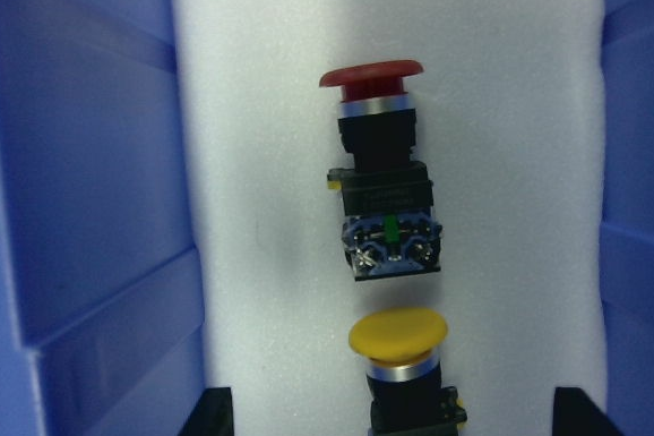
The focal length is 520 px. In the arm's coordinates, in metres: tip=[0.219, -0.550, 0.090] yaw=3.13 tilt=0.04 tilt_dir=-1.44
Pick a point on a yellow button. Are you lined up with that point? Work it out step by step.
Yellow button: at (393, 336)
Spot straight below the gripper: (392, 357)
Error right in the image ≈ 0.001 m
Error up in the image ≈ 0.007 m
Image right, in the arm's axes = (cos(yaw), sin(yaw)) = (cos(3.13), sin(3.13)) = (-1.000, 0.012)
Image up, in the arm's axes = (-sin(yaw), cos(yaw)) = (-0.012, -1.000)
Move = error right × image right + error up × image up = 0.001 × (-1.000, 0.012) + 0.007 × (-0.012, -1.000) = (-0.001, -0.007) m
Target = tip + move = (0.219, -0.550) + (-0.001, -0.007) = (0.218, -0.557) m
Length of the move = √((-0.001)² + (-0.007)²) = 0.007 m
Lined up (within 0.02 m)? 0.007 < 0.02, so yes
